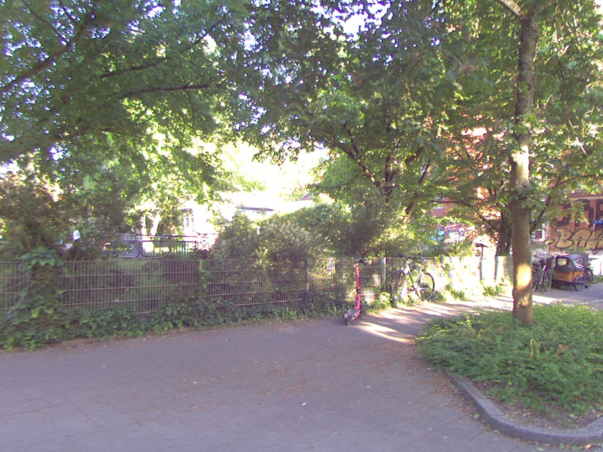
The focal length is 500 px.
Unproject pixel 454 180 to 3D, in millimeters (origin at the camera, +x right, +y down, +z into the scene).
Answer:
(5137, -1462, 16932)

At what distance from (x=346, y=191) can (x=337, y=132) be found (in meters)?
2.92

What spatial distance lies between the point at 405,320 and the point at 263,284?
2.89m

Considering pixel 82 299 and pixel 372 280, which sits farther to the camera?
pixel 372 280

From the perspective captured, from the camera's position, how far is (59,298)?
295 inches

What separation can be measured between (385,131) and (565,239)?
51.0 feet

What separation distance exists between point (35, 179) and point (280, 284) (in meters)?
4.67

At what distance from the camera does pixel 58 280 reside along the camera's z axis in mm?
6877

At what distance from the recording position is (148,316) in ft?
25.9

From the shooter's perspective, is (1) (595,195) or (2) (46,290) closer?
(2) (46,290)

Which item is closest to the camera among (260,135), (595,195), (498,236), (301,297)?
(301,297)

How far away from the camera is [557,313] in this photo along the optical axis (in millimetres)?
7858

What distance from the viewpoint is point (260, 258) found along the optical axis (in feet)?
30.7

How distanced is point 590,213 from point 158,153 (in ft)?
67.3

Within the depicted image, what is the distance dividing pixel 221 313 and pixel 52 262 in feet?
9.95

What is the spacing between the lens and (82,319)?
7056mm

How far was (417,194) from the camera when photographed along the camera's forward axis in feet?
51.4

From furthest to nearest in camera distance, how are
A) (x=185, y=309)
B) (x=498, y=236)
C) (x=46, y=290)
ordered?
(x=498, y=236) > (x=185, y=309) > (x=46, y=290)

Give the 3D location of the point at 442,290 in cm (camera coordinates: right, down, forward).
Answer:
(373, 166, 1324)

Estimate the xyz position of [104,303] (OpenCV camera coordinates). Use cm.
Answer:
(-331, 127, 820)

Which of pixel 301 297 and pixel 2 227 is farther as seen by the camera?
pixel 301 297

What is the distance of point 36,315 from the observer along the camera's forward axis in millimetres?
6621

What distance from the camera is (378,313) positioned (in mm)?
10515
